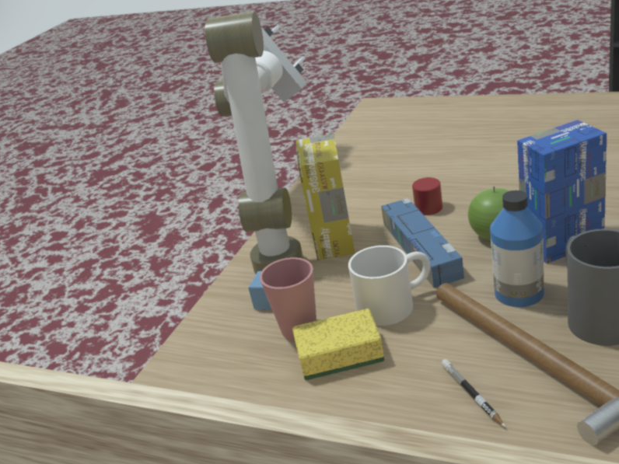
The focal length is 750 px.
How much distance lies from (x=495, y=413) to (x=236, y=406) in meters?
0.404

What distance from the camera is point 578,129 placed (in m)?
1.001

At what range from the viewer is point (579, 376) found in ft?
2.674

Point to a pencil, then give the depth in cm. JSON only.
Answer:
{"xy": [472, 391], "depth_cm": 84.6}

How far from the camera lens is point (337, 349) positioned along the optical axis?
2.979ft

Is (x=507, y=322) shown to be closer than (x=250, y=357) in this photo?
Yes

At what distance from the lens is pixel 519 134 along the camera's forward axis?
1407 mm

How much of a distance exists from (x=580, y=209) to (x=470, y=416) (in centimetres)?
35.9

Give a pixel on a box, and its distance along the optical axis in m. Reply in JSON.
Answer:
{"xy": [324, 197], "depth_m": 1.100}

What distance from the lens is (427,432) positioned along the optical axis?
0.454m

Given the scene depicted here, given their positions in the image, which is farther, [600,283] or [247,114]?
[247,114]

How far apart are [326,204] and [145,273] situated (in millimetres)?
1671

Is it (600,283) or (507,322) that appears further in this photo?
(507,322)

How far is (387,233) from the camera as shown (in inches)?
46.70

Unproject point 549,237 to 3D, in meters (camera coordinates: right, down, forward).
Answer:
(0.327, 0.007, 1.021)

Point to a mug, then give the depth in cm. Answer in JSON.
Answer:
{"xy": [594, 286], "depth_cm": 84.6}

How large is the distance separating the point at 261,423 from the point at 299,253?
25.57 inches

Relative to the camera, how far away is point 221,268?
8.495 ft

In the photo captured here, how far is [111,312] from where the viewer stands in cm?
247.3

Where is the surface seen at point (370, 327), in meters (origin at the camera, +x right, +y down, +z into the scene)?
(0.076, 0.119, 0.930)
